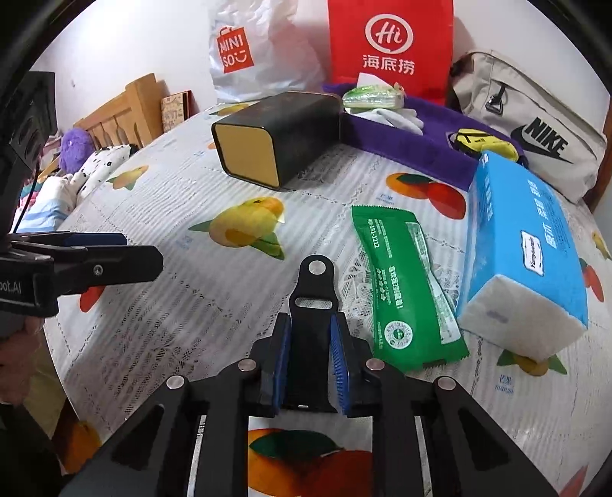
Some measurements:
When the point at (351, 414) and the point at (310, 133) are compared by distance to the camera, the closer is the point at (351, 414).
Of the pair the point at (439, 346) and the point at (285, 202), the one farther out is the point at (285, 202).
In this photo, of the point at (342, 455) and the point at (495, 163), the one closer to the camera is the point at (342, 455).
